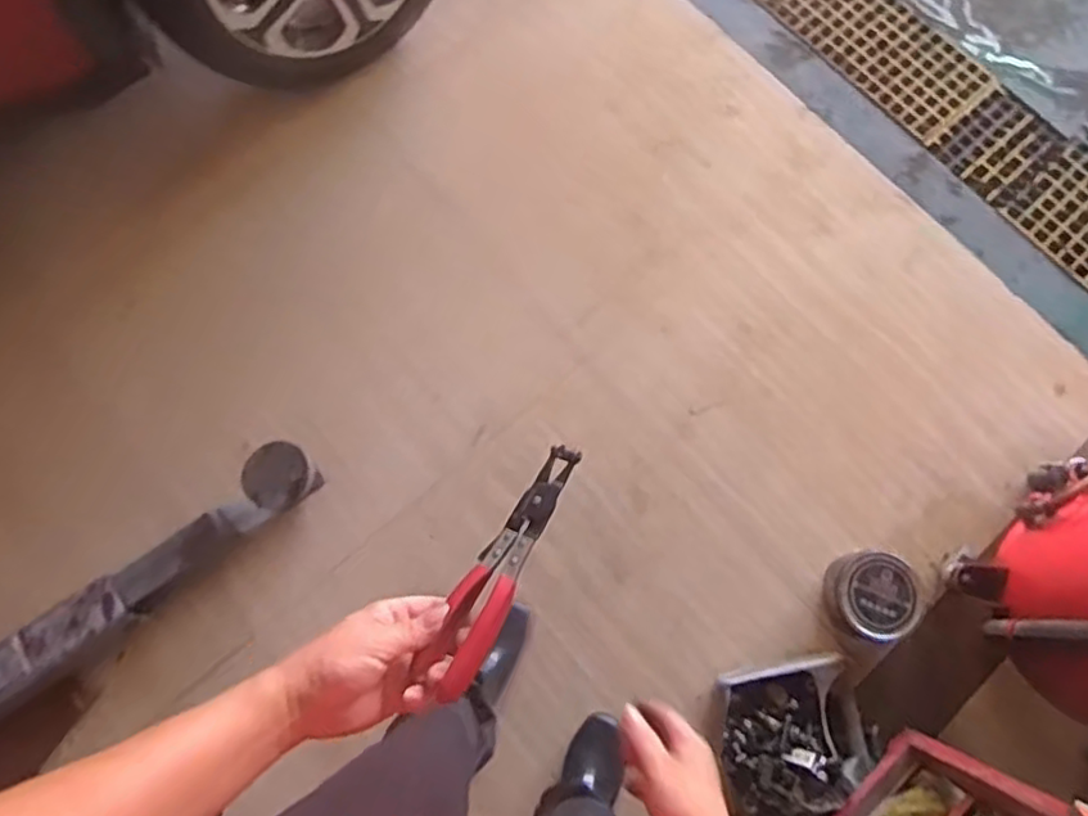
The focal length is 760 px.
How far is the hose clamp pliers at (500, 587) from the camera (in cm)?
59.8
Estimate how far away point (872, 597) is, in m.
1.290
